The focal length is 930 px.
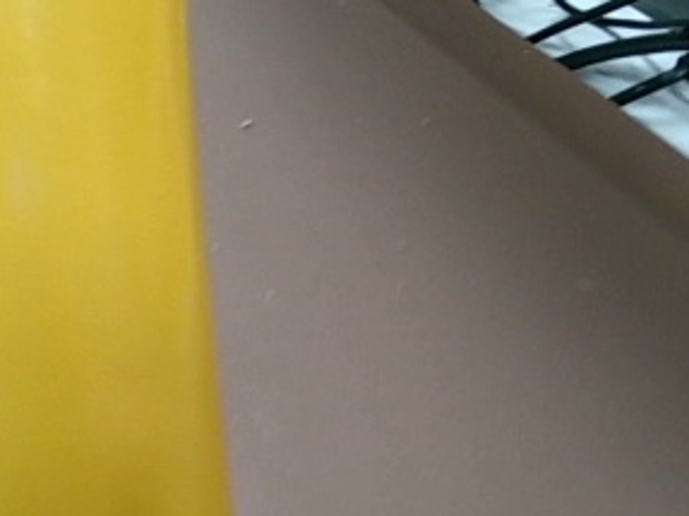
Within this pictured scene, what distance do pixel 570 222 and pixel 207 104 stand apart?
18.5cm

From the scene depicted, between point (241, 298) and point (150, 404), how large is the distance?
0.924 feet

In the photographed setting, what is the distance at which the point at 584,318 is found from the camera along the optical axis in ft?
1.204

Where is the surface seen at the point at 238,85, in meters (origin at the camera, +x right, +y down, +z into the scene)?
(-0.055, -0.089, 0.480)

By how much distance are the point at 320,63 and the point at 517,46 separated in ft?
0.328

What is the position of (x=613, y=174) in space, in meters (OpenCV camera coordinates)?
(0.114, -0.036, 0.425)

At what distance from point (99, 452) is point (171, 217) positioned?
0.025 m

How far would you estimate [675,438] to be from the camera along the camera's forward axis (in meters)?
0.330

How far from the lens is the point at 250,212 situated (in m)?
0.411

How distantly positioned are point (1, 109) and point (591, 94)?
416 millimetres

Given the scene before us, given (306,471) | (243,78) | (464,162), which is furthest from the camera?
(243,78)

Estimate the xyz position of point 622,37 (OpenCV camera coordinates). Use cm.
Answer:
(13.3, -10.7, 48.2)

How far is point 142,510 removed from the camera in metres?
0.097

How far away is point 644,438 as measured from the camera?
1.081ft

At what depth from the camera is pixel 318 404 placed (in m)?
0.339

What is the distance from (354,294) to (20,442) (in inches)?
11.40

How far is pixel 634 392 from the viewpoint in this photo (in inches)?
13.49

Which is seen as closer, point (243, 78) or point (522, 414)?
point (522, 414)

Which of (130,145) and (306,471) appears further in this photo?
(306,471)

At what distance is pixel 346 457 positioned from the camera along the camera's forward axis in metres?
0.323

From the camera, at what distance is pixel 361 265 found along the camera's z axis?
1.272ft

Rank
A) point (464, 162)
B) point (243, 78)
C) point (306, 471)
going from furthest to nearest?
point (243, 78) → point (464, 162) → point (306, 471)

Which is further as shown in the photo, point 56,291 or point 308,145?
point 308,145
